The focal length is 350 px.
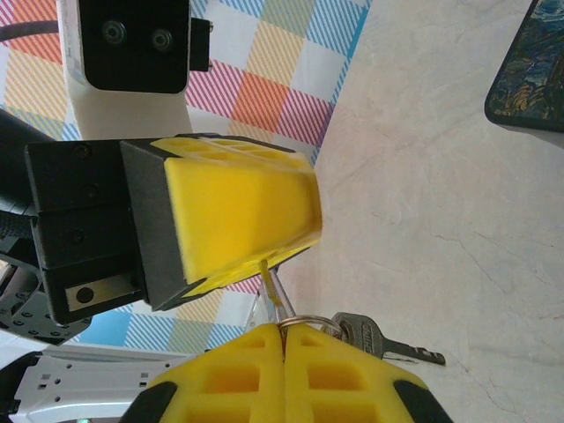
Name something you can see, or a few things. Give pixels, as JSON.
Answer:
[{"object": "key", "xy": [359, 333]}]

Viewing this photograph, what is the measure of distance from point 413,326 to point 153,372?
0.961 ft

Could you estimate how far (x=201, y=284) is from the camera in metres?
0.10

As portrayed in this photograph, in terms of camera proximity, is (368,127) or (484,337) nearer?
(484,337)

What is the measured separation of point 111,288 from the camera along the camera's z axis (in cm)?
13.6

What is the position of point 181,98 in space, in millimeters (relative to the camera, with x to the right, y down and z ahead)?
(-44, -52, 156)

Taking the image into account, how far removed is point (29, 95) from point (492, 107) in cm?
63.9

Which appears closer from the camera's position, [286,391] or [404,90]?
[286,391]

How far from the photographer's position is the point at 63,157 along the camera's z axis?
11.9 centimetres

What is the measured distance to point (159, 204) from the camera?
101mm

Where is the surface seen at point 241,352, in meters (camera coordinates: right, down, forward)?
(-0.008, 0.030, 0.074)

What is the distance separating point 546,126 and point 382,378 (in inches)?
6.36

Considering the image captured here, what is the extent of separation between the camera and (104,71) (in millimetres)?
126

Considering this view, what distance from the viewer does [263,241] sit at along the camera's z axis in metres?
0.09

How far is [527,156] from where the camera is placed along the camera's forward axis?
256 mm

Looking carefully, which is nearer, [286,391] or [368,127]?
[286,391]

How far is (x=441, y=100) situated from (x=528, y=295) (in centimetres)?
21.3

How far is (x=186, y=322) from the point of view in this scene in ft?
2.46
